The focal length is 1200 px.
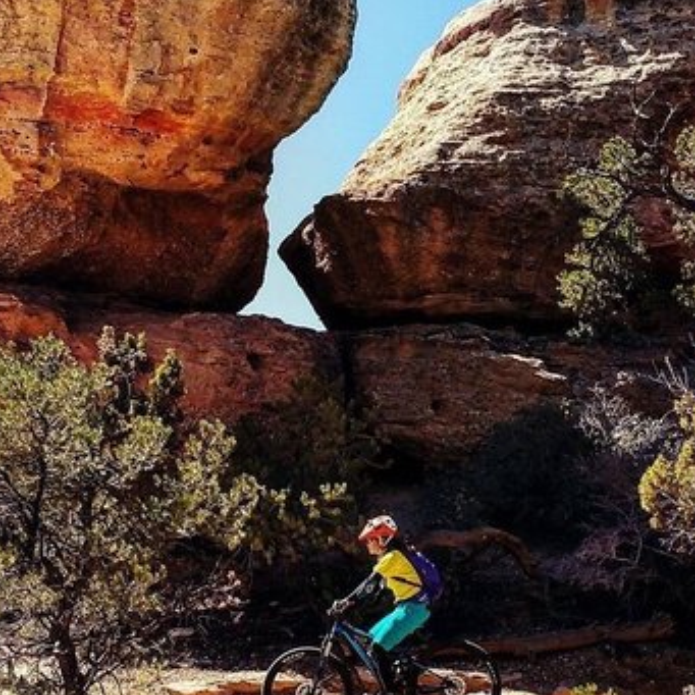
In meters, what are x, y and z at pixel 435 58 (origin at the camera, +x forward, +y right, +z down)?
(22.40, 1.57, -5.25)

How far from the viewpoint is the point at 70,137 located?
17.0 meters

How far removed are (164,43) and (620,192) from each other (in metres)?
6.60

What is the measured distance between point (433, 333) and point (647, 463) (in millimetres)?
4963

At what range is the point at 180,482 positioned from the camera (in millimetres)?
11022

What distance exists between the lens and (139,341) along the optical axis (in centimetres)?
1495

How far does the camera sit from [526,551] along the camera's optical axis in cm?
1446

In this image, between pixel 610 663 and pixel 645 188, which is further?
pixel 645 188

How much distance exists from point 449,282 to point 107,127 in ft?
19.1

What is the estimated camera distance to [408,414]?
18084 millimetres

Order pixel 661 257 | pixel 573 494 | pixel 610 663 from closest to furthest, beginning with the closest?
pixel 610 663 → pixel 573 494 → pixel 661 257

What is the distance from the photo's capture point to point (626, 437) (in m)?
14.0

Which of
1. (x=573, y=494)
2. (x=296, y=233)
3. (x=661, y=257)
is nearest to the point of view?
(x=573, y=494)

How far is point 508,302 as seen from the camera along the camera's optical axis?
62.4 feet

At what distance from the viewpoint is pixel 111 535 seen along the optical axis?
10.0m

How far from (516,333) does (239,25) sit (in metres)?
6.16

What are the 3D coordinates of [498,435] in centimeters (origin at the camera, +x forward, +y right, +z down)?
(1670, 206, 121)

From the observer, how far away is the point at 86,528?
9749 mm

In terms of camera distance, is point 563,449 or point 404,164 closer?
point 563,449

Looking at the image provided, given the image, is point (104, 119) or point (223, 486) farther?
point (104, 119)

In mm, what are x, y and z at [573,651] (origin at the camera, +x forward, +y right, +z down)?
(13315, 2487, 3346)

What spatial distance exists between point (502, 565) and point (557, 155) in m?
6.68

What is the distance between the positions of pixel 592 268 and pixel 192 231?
21.0 feet
